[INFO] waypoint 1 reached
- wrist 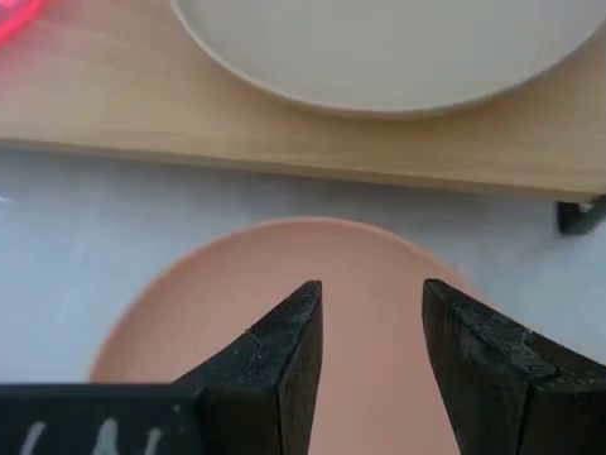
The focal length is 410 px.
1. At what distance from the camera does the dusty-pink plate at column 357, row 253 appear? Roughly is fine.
8 inches.
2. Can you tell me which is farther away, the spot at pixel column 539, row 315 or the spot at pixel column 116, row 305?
The spot at pixel column 116, row 305.
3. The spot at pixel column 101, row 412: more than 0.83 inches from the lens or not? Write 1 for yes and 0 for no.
1
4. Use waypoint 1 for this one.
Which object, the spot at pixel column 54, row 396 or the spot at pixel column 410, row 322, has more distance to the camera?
The spot at pixel column 410, row 322.
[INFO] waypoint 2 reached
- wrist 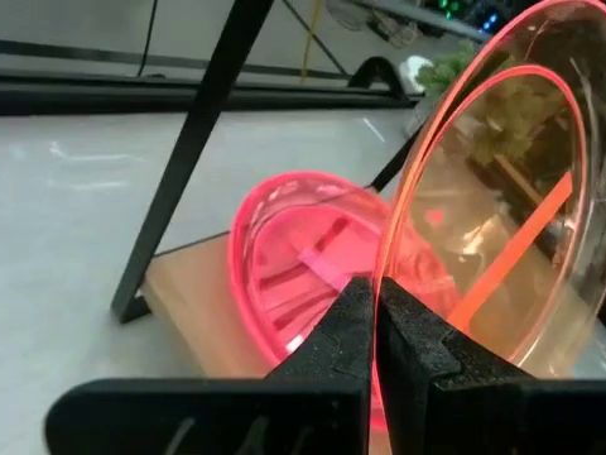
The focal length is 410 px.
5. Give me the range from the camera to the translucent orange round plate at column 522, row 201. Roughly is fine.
6 inches.
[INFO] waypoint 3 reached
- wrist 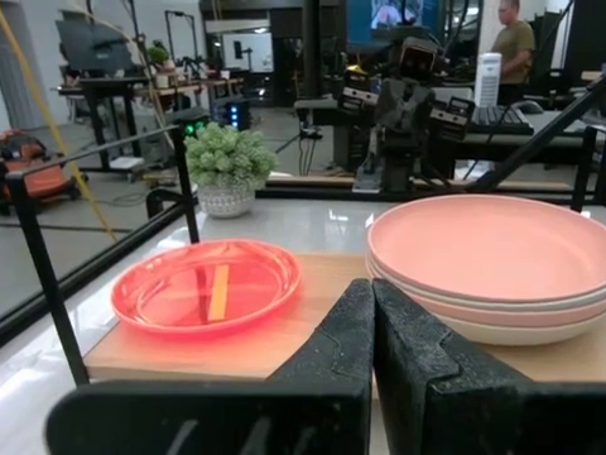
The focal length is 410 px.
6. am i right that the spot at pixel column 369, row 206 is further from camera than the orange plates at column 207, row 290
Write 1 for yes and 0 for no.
1
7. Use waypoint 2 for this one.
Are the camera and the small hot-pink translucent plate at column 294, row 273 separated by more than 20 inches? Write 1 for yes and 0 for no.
0
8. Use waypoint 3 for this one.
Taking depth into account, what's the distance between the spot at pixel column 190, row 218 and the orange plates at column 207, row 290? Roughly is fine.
4 inches.
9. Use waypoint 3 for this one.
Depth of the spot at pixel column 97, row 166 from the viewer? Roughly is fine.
161 inches.
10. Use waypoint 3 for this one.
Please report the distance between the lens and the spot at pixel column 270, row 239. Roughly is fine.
23 inches.
